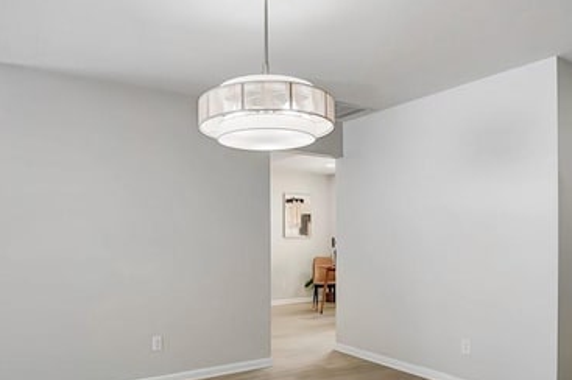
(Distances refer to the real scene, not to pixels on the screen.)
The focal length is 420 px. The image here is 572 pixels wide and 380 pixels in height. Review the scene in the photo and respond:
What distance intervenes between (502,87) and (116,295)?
12.0ft

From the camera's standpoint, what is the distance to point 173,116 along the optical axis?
3.96 meters

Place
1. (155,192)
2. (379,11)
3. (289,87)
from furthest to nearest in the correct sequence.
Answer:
(155,192) > (379,11) > (289,87)

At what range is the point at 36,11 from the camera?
8.36 ft

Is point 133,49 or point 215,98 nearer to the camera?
point 215,98

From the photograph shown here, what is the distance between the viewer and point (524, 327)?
322cm

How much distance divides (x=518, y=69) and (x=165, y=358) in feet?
12.5

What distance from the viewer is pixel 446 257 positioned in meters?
3.83

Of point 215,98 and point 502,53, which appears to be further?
point 502,53

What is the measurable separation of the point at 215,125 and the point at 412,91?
99.0 inches

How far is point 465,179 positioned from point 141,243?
292cm

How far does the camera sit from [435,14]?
2.66 m

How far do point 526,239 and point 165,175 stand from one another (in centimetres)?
306

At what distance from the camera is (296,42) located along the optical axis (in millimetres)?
2988

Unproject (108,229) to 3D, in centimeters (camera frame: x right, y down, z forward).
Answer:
(-153, 35, 354)

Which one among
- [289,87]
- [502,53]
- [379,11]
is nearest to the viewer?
[289,87]

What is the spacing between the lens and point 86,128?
3.55m

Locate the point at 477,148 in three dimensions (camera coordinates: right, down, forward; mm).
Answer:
(1628, -329, 3713)

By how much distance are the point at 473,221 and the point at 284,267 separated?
5092 millimetres

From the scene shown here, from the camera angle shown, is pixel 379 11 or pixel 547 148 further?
pixel 547 148

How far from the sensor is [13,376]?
9.90 ft

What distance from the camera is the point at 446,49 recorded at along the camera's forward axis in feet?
10.3

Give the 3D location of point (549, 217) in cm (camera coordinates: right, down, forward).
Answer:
(195, 22, 319)
